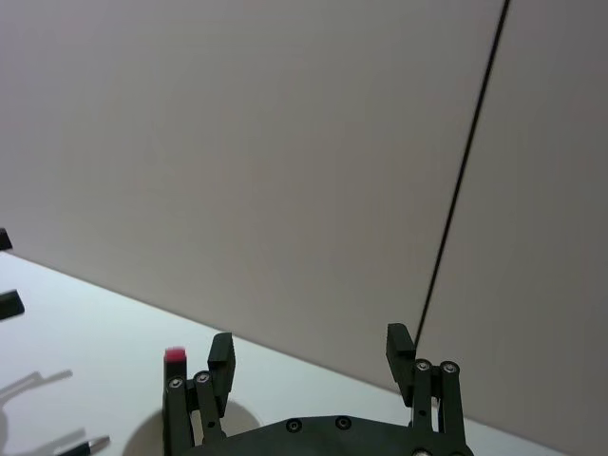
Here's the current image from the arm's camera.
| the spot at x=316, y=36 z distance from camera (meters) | 0.315 |
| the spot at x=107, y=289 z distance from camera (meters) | 0.552 |
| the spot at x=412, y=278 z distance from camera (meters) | 0.361 |
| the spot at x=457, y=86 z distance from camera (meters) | 0.294 |
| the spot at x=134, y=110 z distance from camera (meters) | 0.418 |
